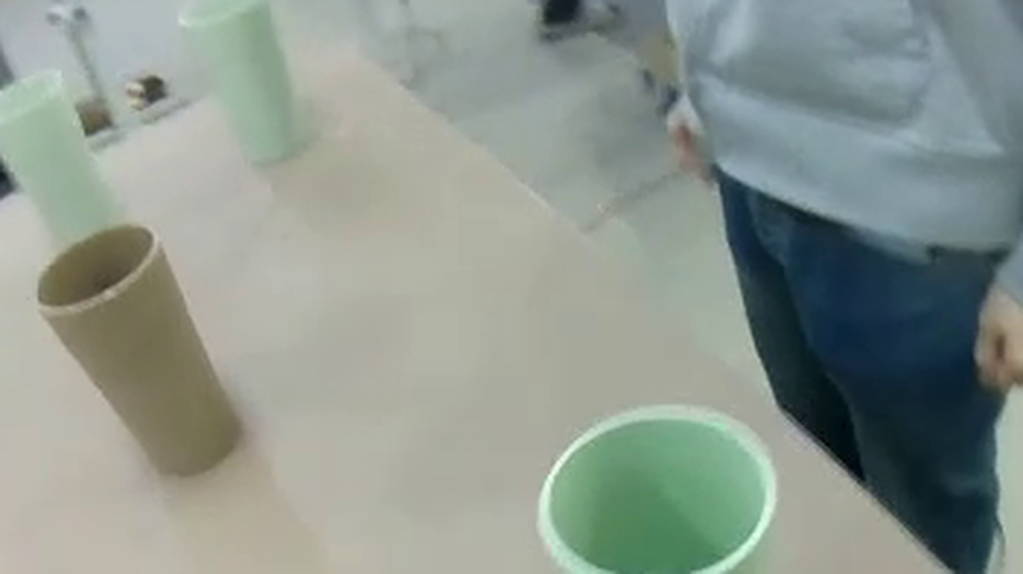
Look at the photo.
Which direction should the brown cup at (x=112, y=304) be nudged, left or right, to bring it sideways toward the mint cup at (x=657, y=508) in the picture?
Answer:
right
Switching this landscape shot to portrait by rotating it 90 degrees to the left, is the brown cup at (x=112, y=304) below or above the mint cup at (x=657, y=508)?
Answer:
below
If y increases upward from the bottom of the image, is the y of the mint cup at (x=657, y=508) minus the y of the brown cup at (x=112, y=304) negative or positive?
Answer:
negative
